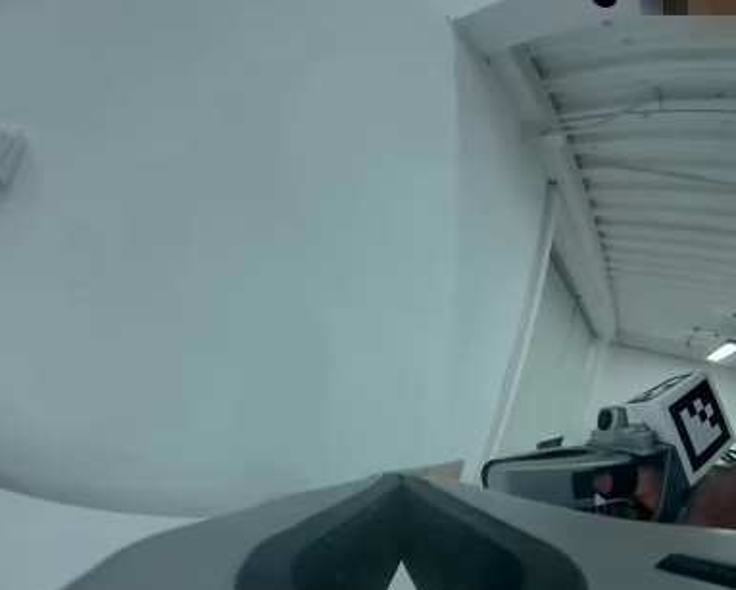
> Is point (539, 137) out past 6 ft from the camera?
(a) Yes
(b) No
b
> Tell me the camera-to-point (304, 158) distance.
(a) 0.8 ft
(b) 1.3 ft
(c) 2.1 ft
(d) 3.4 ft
c
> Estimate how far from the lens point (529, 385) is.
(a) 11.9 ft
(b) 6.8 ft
b
